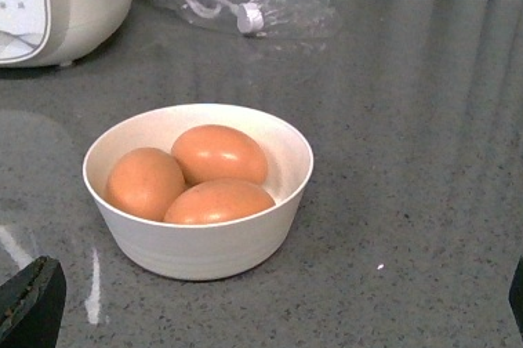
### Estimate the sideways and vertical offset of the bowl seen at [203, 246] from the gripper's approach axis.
2.2cm to the left and 9.3cm down.

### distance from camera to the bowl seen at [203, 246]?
24.8cm.

